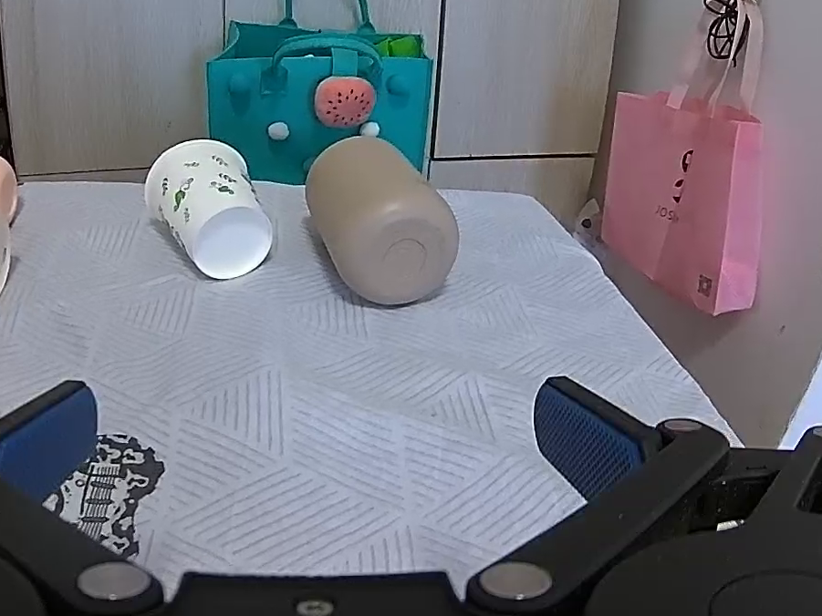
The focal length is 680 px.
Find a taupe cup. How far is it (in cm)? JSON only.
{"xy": [390, 233], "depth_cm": 37.4}
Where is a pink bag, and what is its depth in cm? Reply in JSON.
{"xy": [684, 176], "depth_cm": 85.1}
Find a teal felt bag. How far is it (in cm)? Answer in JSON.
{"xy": [288, 89], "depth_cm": 85.8}
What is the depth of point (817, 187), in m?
0.65
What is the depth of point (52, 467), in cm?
10.7
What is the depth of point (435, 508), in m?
0.26
